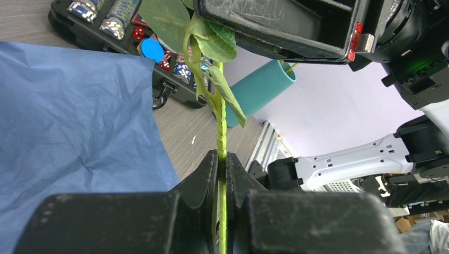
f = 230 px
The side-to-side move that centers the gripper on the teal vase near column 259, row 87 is 9 centimeters to the right.
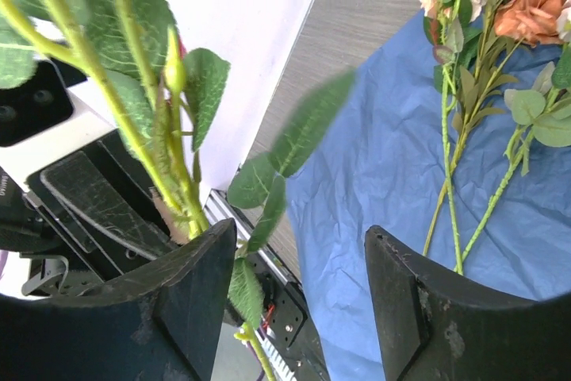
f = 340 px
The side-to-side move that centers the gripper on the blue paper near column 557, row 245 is 23 centimeters to the right.
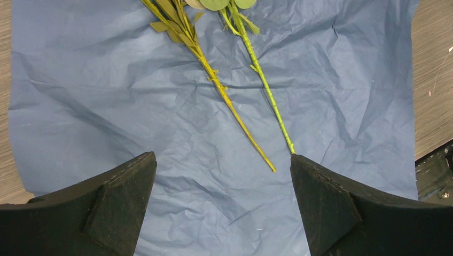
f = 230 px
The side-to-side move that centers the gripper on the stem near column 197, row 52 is 3 centimeters to the left.
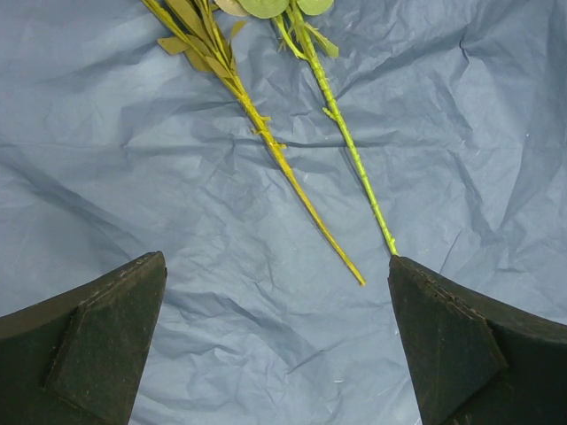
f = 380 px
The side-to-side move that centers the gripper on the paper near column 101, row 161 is 13 centimeters to the left.
